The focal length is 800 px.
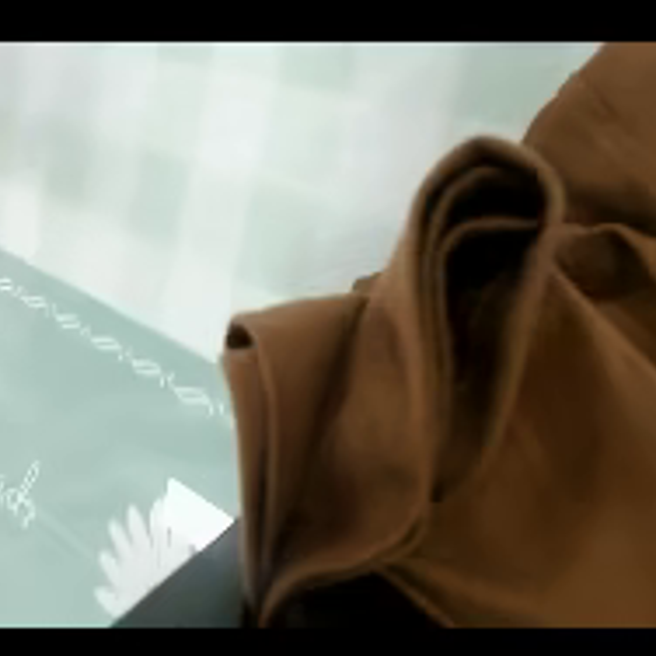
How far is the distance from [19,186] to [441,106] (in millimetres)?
271

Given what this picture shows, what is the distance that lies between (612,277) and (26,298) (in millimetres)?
331

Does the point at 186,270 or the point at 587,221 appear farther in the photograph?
the point at 186,270

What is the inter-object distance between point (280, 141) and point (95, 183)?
125mm

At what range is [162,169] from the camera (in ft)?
1.169

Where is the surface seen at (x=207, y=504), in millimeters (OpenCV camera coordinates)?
(-54, 79, 351)

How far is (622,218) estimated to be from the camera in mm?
223

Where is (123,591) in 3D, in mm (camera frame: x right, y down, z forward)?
(-105, 136, 398)

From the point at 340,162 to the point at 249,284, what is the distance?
6.4 centimetres

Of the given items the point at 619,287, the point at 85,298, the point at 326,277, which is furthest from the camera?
the point at 85,298

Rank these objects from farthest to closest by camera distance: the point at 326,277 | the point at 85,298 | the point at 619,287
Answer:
the point at 85,298 > the point at 326,277 > the point at 619,287

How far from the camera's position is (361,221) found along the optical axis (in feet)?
0.941

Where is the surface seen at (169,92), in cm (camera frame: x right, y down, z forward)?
(-6.9, -10.2, 35.0)

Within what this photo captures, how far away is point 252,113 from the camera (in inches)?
12.52

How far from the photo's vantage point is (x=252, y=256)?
12.69 inches

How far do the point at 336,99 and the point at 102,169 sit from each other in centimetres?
14.6

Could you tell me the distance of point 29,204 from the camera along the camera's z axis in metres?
0.432

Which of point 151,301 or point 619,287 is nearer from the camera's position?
point 619,287

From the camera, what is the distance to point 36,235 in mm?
430

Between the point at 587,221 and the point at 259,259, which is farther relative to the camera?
the point at 259,259

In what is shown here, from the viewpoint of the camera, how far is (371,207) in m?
0.283

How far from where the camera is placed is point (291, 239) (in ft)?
1.011

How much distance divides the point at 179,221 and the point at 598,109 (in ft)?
0.610
